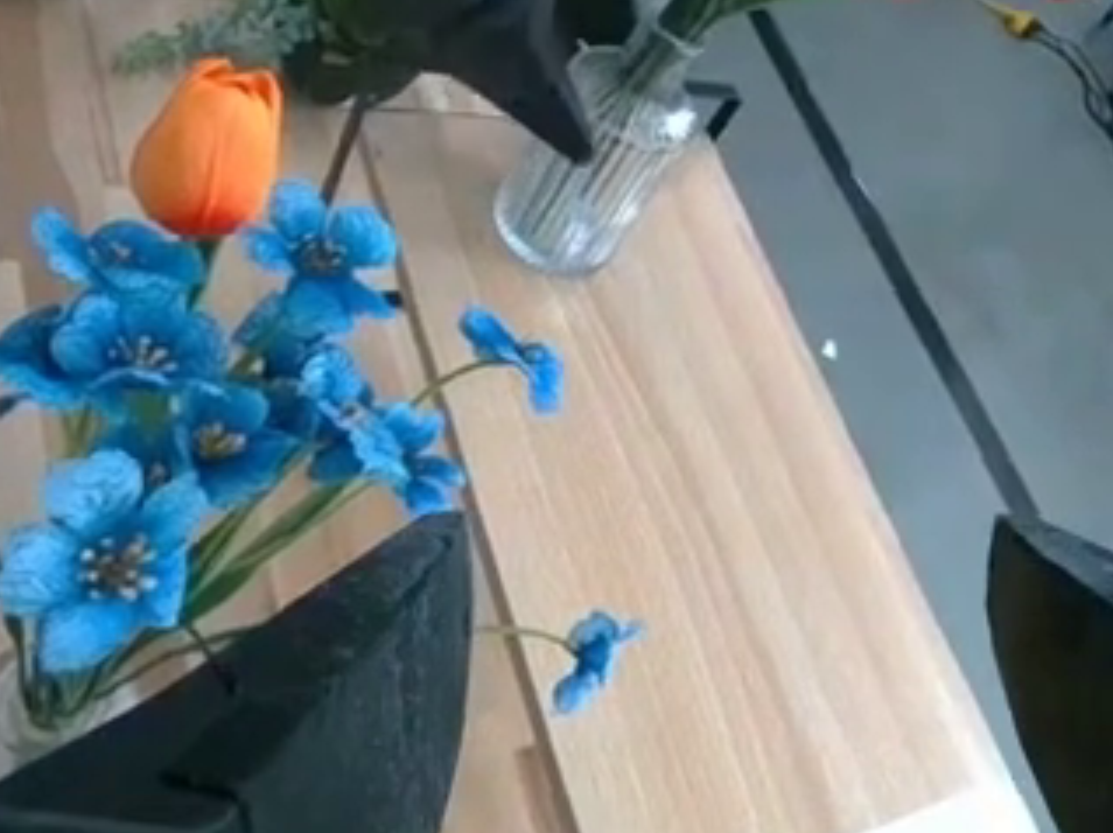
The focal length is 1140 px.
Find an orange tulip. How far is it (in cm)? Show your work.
Pixel: (204, 169)
Opposite edges: (146, 135), (279, 166)
Size in pixels = sqrt((279 - 146)^2 + (166 - 135)^2) = 137 px
Physical size: about 3.1 cm
Distance from the camera = focal length * physical size / size in pixels = 1140 * 3.1 / 137 = 25.8 cm
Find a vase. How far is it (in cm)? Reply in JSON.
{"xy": [568, 204], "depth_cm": 49.0}
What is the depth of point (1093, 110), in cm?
321.2
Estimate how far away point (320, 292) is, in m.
0.242
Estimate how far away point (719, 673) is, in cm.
43.5
